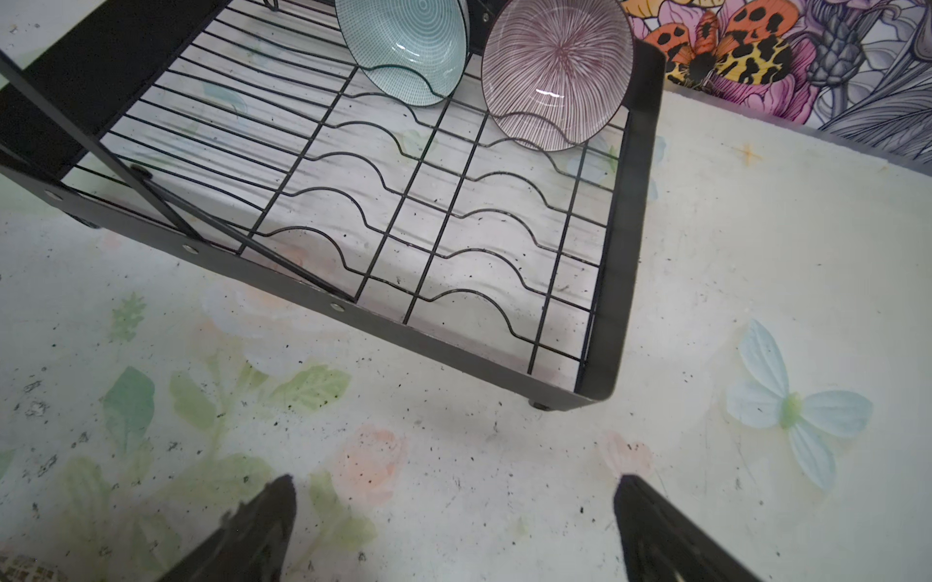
In a straight line, how far is the dish rack near (x=630, y=252) from the fingertips, in mm? Roughly is fine. Answer in a sentence.
Answer:
I estimate 176 mm.
Distance, please: fingertips to the teal bowl near (x=403, y=45). Answer in mm. Roughly is fine. Tell me briefly.
Answer:
Something like 340 mm.
How far from the camera would you say the pink-striped bowl near (x=555, y=75) is, in mm? Roughly is fine. Tell me briefly.
Answer:
About 287 mm.
How should the TCP move vertically in its camera image, up or down, to point straight at the pink-striped bowl near (x=555, y=75)? Answer in a sentence.
Answer:
Go up.
The pink-striped bowl near (x=555, y=75) sideways from the fingers: how far, in mm? Roughly is fine. Tell me briefly.
Answer:
From here, 91 mm to the right.
